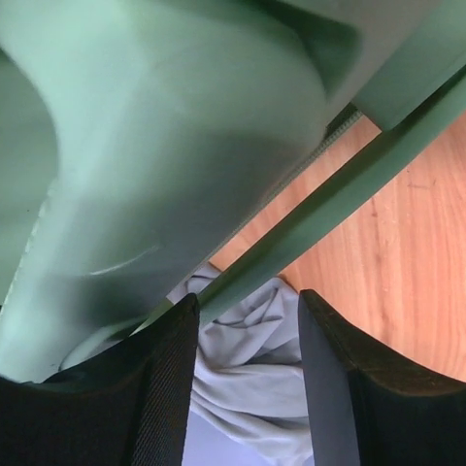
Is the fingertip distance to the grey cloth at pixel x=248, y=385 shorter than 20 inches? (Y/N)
Y
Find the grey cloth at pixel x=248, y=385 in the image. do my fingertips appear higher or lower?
higher
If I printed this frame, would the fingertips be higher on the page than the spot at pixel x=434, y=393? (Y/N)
Y
